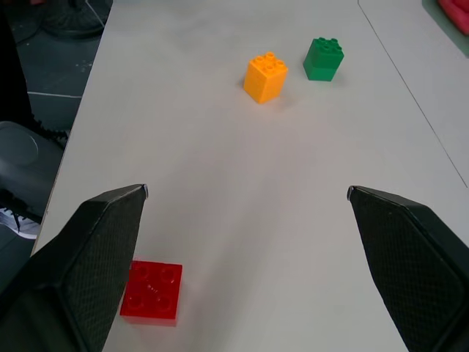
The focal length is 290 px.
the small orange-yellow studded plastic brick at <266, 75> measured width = 4.0 cm
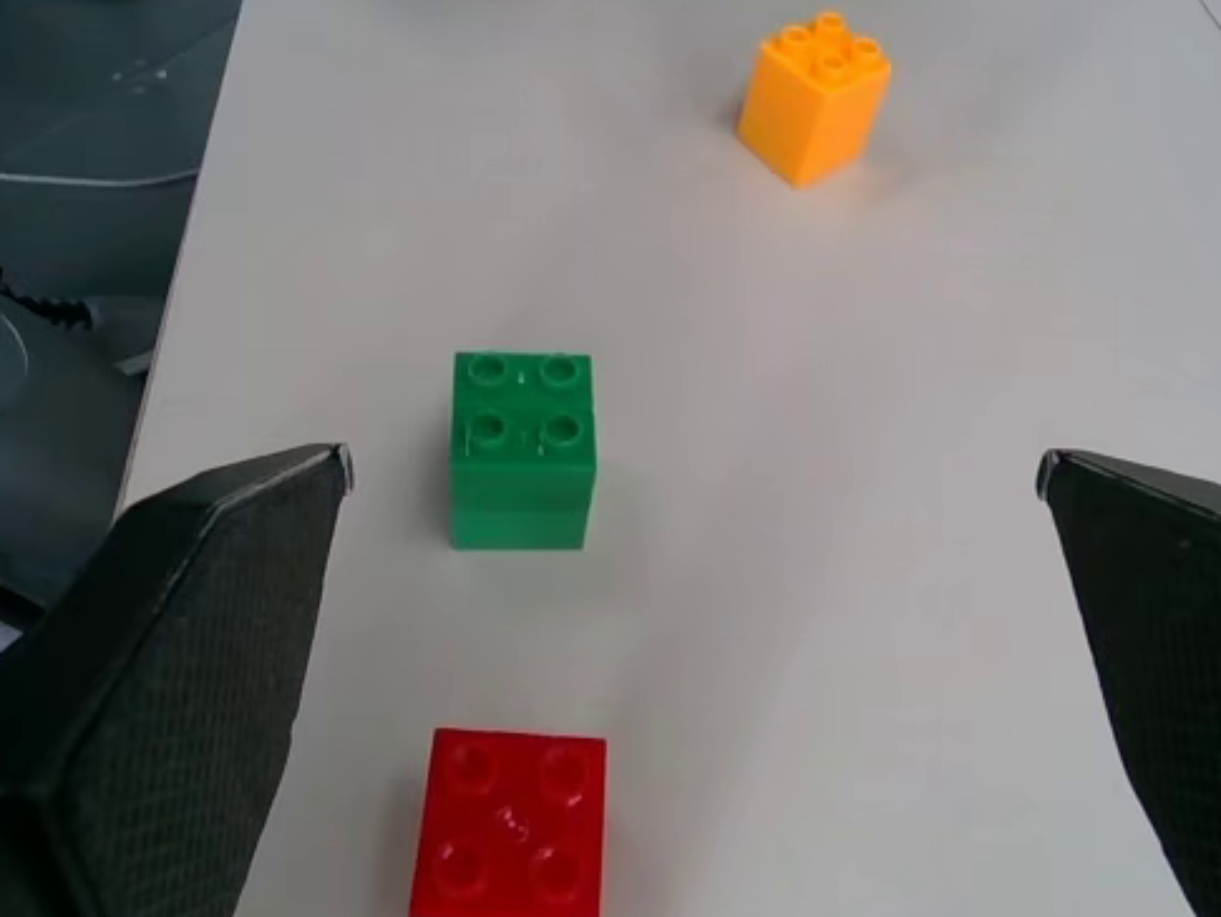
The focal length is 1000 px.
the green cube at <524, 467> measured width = 3.0 cm
